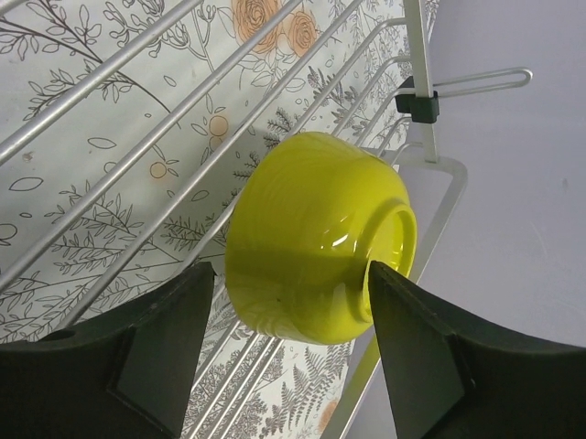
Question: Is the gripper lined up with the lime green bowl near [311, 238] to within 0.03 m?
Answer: yep

